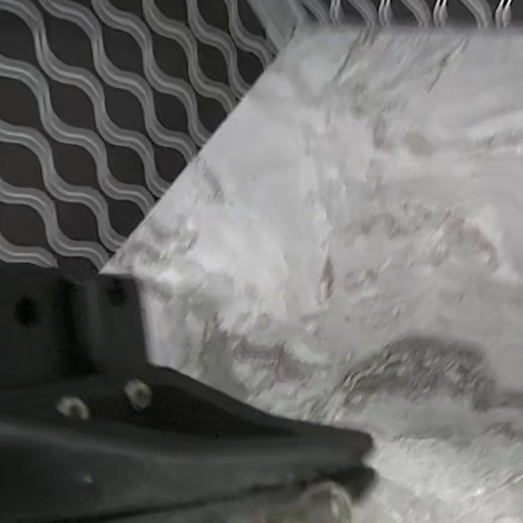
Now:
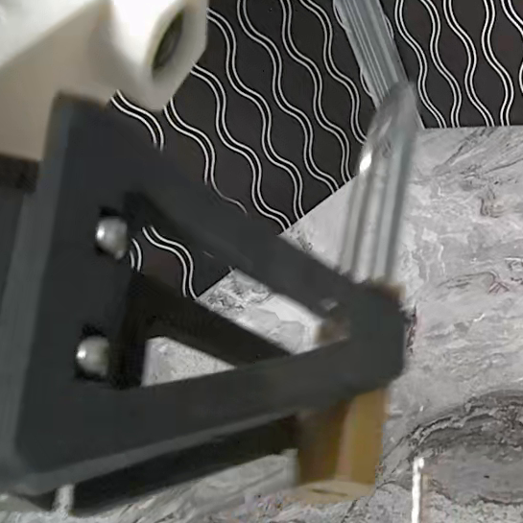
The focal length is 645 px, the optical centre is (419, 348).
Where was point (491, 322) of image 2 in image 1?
[395, 270]
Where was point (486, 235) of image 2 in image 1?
[381, 172]
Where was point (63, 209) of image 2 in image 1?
moved
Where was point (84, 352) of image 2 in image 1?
moved
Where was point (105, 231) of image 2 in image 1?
moved
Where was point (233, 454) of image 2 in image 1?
moved
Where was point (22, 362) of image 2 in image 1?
moved
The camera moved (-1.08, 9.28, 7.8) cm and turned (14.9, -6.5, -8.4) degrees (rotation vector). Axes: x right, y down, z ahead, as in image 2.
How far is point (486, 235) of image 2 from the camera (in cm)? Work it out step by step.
Same point in image 1: (381, 172)
Lens distortion: small, but non-square pixels can throw off triangulation
Depth ≈ 52.3 cm
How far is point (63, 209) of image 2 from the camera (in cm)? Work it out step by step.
Same point in image 1: it moved, so can't triangulate
Depth ≈ 10.8 cm
